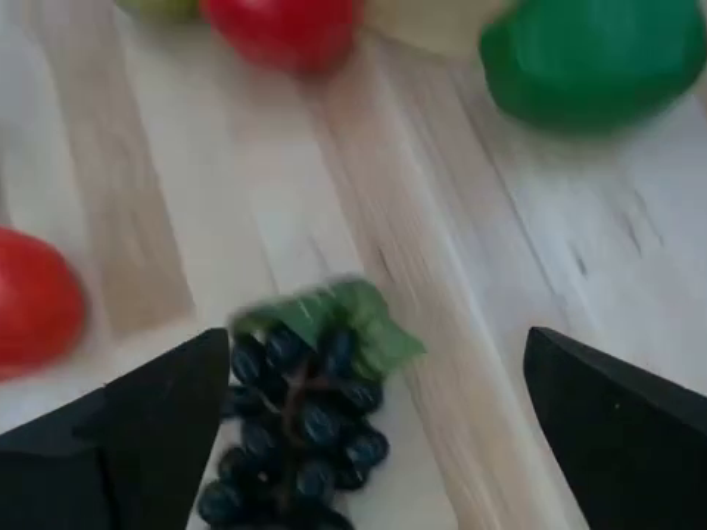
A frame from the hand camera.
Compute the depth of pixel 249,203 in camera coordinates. 24.7 centimetres.
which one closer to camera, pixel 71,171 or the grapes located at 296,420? The grapes located at 296,420.
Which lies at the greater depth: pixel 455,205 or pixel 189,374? Pixel 455,205.
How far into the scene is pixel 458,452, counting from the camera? 21.0 centimetres.
